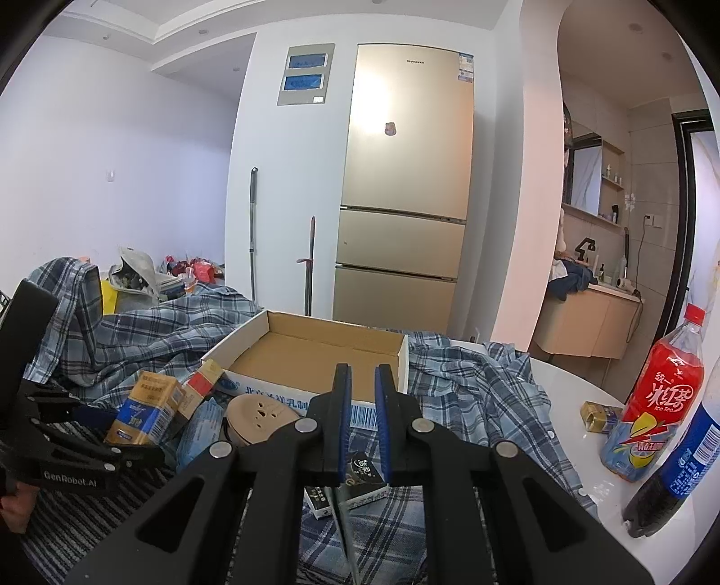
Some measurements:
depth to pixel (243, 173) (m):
1.6
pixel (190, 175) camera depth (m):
2.5
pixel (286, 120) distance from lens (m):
1.5
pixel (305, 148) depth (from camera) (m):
1.5
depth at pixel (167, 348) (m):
0.3
